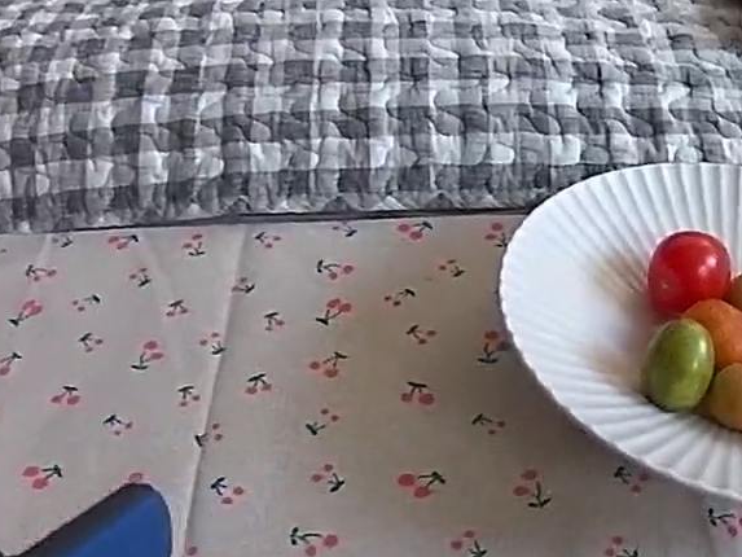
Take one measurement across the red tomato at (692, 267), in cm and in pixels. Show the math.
Real size: about 3.9 cm
Opposite edges: (648, 287), (727, 252)
Size in the image = sqrt((727 - 648)^2 + (287 - 252)^2) = 86 px
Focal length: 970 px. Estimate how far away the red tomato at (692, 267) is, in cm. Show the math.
Distance from the camera = focal length * real size / size in the image = 970 * 3.9 / 86 = 44.0 cm
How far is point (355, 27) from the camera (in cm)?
54.2
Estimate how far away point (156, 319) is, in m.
0.443
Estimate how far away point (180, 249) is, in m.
0.484
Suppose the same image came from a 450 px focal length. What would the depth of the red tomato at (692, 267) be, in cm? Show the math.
Distance from the camera = focal length * real size / size in the image = 450 * 3.9 / 86 = 20.4 cm
